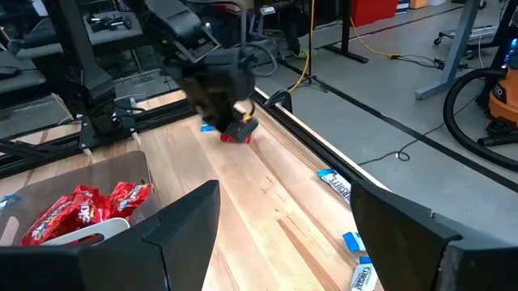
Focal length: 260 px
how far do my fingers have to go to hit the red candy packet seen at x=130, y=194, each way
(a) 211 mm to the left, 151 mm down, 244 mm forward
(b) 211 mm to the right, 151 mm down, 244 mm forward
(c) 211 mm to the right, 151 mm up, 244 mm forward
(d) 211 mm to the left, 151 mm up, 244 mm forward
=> (a) 211 mm to the left, 151 mm down, 244 mm forward
